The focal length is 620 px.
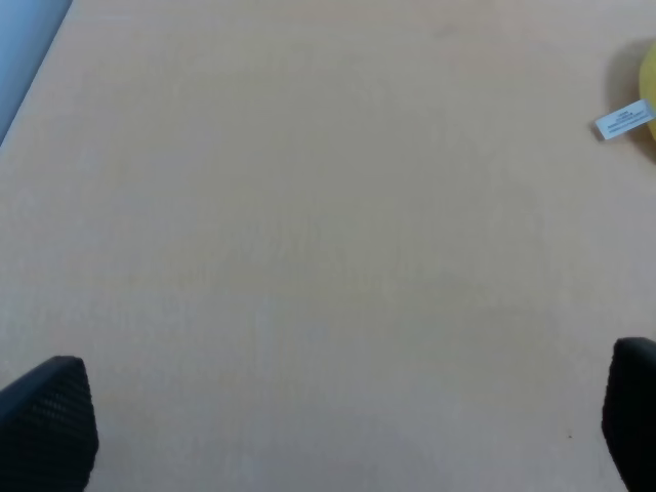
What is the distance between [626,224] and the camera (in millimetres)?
450

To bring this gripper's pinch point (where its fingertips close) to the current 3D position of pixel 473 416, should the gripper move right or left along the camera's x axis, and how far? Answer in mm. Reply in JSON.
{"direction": "right", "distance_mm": 79}

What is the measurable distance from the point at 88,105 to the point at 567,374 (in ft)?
1.30

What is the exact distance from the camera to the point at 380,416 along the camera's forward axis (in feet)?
1.20

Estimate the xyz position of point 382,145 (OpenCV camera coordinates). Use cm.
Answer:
(4.0, -7.9, 48.3)

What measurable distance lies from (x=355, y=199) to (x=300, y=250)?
5.9cm

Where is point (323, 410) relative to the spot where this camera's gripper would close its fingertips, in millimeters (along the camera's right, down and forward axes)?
(-8, 67, 246)

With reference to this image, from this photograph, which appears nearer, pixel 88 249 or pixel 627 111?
pixel 88 249

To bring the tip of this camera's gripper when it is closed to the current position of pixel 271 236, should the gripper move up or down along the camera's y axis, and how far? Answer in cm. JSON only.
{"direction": "up", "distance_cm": 3.6}

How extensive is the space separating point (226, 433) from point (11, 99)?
316 mm

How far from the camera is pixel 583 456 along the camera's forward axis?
1.173 feet

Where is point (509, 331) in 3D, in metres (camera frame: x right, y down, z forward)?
(0.114, 0.054, 0.399)

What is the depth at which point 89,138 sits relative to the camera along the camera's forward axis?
18.64 inches

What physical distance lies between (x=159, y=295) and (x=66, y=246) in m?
0.07

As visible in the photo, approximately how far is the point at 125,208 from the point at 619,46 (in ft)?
1.46

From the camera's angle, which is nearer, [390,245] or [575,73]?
[390,245]

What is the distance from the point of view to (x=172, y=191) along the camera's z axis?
1.476ft

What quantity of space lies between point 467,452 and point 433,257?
131 millimetres

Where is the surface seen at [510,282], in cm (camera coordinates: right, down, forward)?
(12.0, 2.3, 42.0)

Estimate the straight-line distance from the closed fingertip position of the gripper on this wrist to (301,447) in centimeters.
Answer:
24.9

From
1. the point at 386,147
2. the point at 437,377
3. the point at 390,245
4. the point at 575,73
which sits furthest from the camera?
the point at 575,73

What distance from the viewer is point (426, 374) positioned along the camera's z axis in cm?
38.1

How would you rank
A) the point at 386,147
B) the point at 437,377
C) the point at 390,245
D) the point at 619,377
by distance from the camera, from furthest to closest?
1. the point at 386,147
2. the point at 390,245
3. the point at 437,377
4. the point at 619,377

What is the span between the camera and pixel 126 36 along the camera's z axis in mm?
540

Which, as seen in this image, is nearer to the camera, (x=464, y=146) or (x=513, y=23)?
(x=464, y=146)

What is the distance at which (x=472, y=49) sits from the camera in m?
0.55

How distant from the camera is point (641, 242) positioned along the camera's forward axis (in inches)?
17.41
